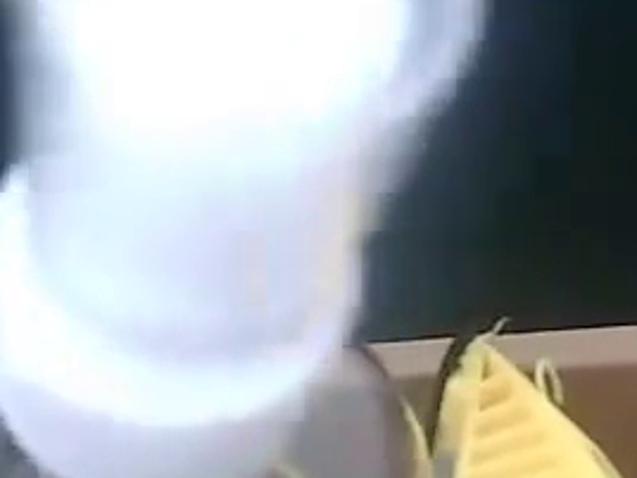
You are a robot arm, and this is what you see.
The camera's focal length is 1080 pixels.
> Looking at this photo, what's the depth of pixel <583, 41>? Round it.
26 cm
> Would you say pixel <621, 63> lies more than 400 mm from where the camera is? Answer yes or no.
no
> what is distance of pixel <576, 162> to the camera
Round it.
24 cm
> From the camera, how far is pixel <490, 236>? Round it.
23 cm
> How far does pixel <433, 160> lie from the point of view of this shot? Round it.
24 cm
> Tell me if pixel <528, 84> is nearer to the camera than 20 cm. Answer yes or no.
no
